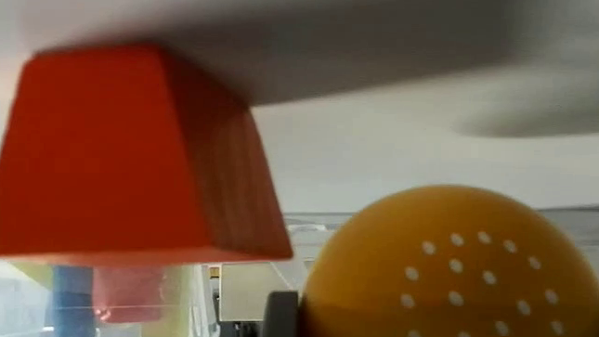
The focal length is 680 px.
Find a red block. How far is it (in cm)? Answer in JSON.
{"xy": [130, 179], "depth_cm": 10.0}
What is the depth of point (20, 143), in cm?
10.5
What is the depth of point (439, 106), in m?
0.147
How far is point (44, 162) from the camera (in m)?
0.103
